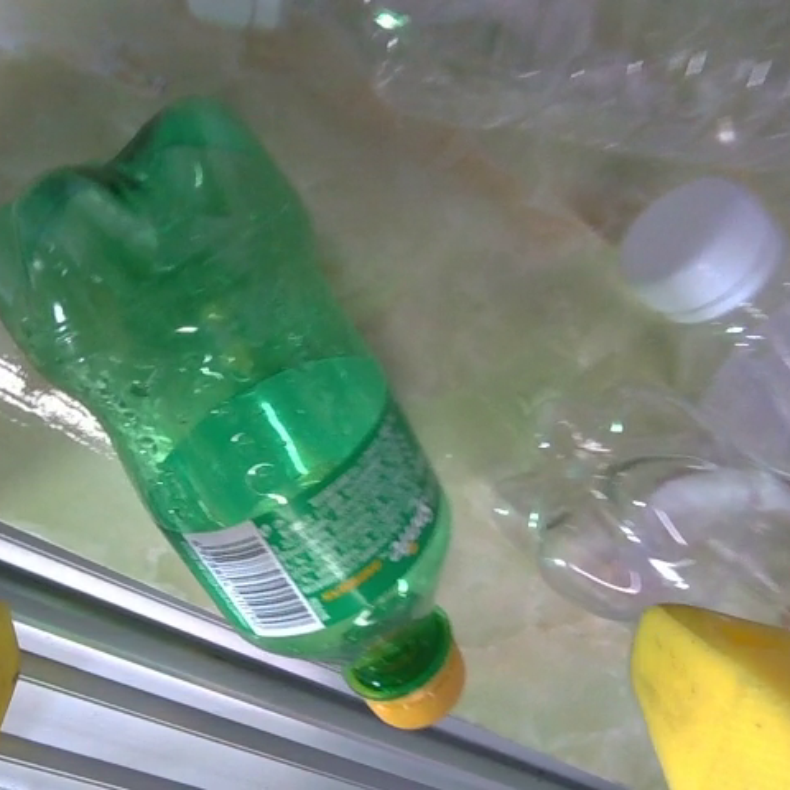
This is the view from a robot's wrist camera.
How far apart sideways are the gripper tips and the green bottle near (152, 275), and in what direction?
A) left by 3 centimeters
B) right by 3 centimeters
=> A)
What's the remaining forward stroke to the green bottle near (152, 275)?
A) 5 centimeters
B) 8 centimeters
=> A)
Please tell me how far I should go up or down in the gripper frame to center on the green bottle near (152, 275).
A) down by 3 centimeters
B) up by 3 centimeters
=> B)
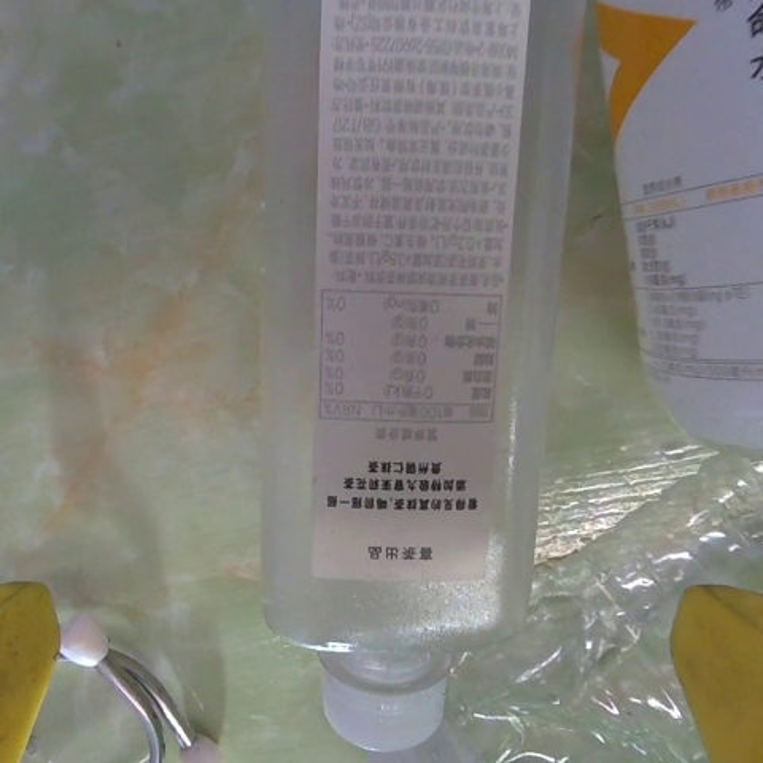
What's the remaining forward stroke to the white-labelled bottle near (417, 143)?
A) 7 centimeters
B) 14 centimeters
C) 4 centimeters
=> C)
Please tell me how far I should go up or down in the gripper frame to center on the white-labelled bottle near (417, 143).
A) down by 6 centimeters
B) up by 6 centimeters
=> B)
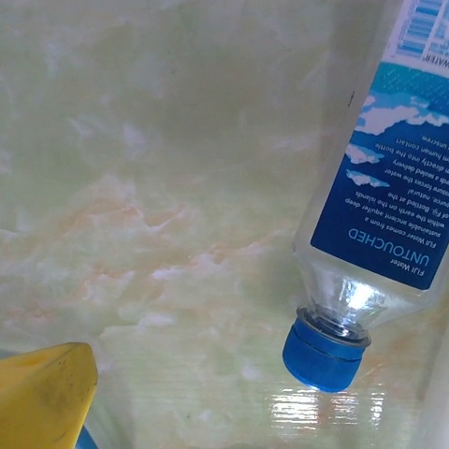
What's the remaining forward stroke to the barcode near (423, 21)?
A) 6 centimeters
B) 8 centimeters
=> A)
Please tell me how far I should go up or down in the gripper frame to center on the barcode near (423, 21).
A) up by 7 centimeters
B) down by 7 centimeters
=> A)
